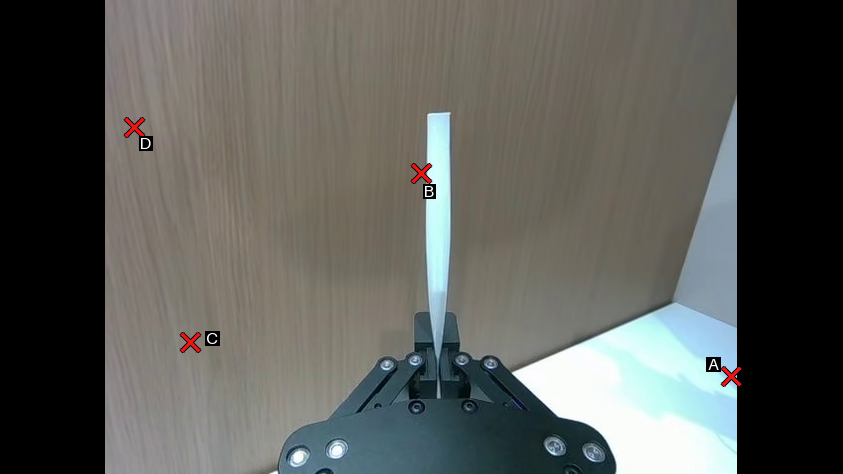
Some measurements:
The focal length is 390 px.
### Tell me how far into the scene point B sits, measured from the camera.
approx. 13 in

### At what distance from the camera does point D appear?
approx. 8 in

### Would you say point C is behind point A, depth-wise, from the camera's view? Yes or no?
no

